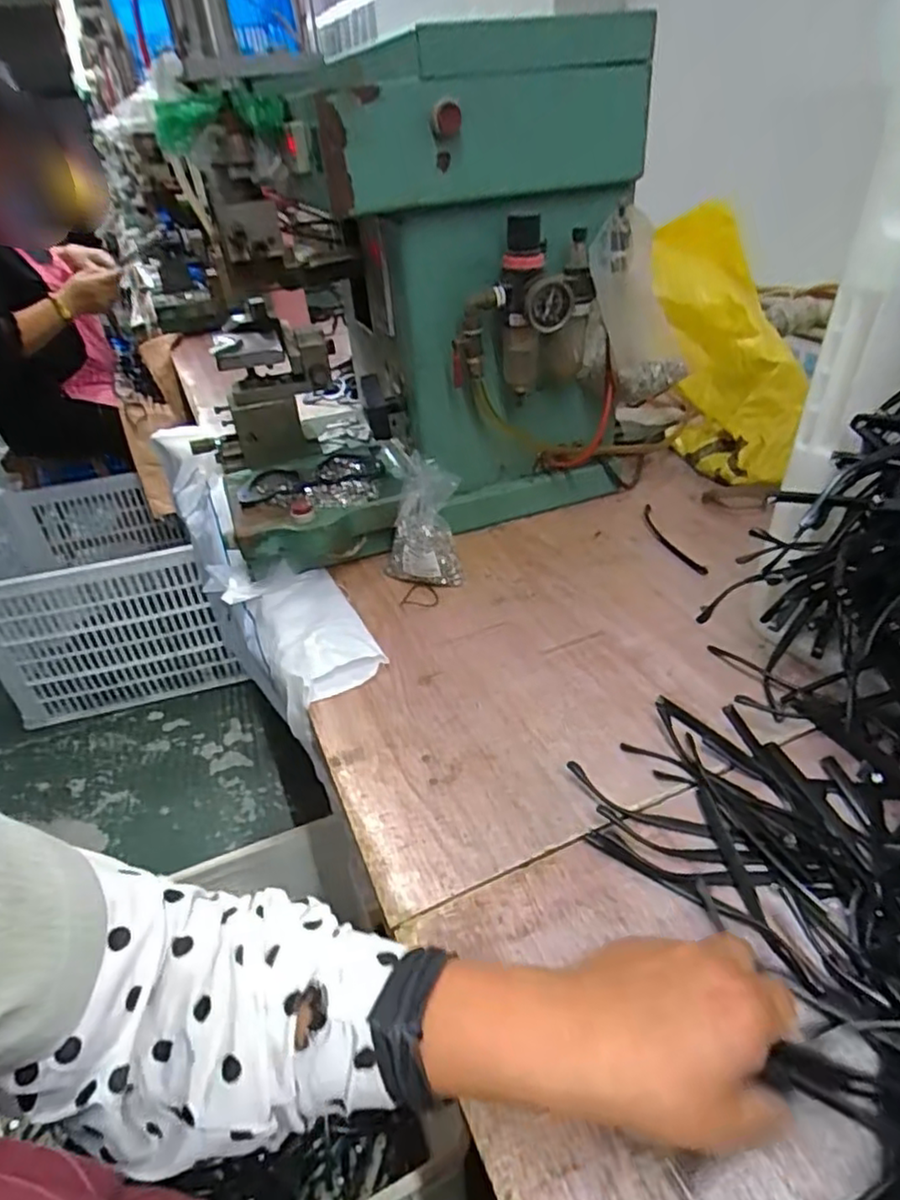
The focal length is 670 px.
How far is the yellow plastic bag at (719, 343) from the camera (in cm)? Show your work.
Opposite edges: (715, 201), (746, 484)
Actual size ≈ 33.7 cm
Apparent size = √((746 - 715)² + (484 - 201)²) = 285 px
Depth = focal length · actual size / apparent size = 670 · 33.7 / 285 = 79.2 cm
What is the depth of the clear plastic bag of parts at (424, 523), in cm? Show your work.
Opposite edges: (416, 451), (415, 583)
Actual size ≈ 12.8 cm
Apparent size = √((416 - 415)² + (583 - 451)²) = 132 px
Depth = focal length · actual size / apparent size = 670 · 12.8 / 132 = 65.0 cm
